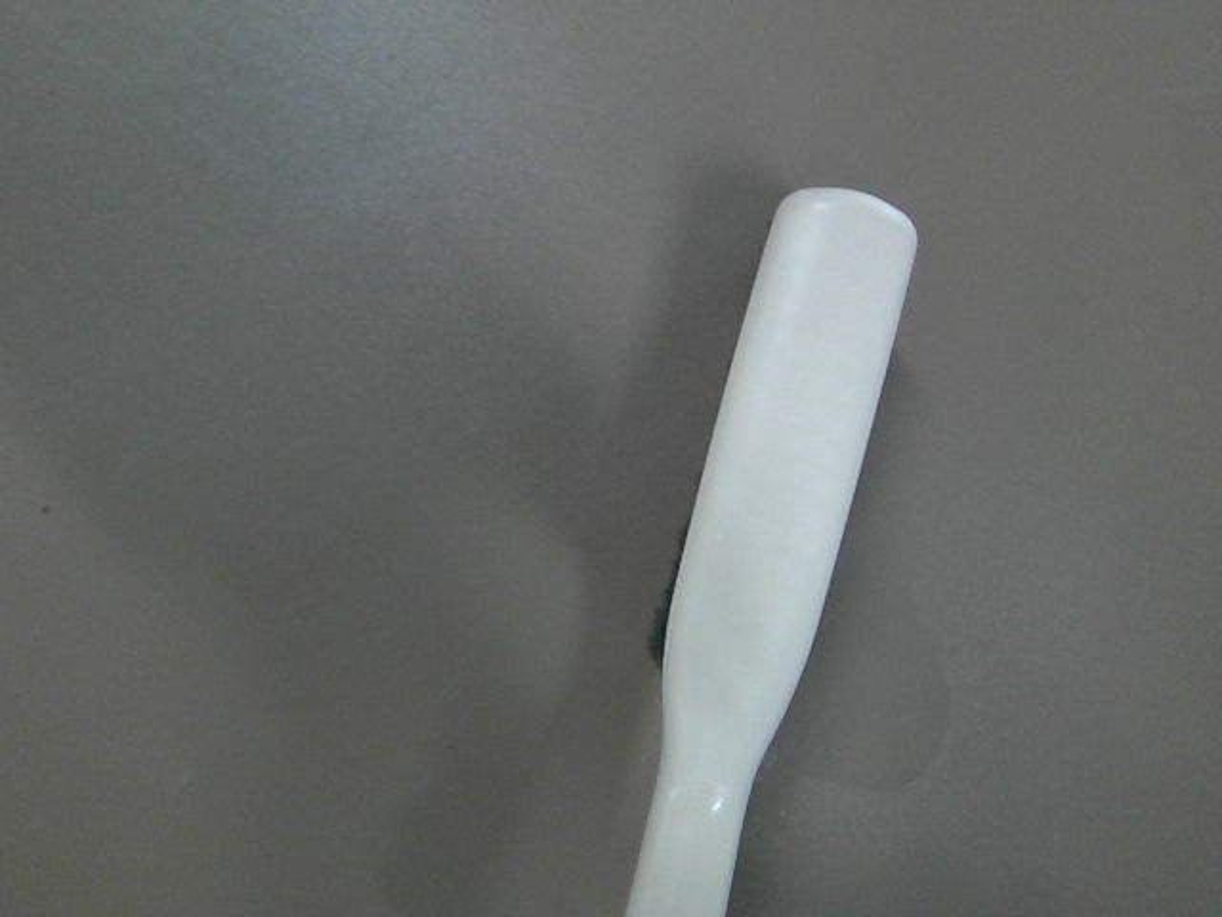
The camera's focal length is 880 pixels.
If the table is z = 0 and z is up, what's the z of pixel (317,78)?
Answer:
Its height is 0.0 centimetres.
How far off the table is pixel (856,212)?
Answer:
It's 5.2 centimetres up.
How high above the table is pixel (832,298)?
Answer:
It's 5.4 centimetres up.
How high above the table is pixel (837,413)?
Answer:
It's 5.4 centimetres up.
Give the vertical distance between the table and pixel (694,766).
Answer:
Its height is 5.8 centimetres.
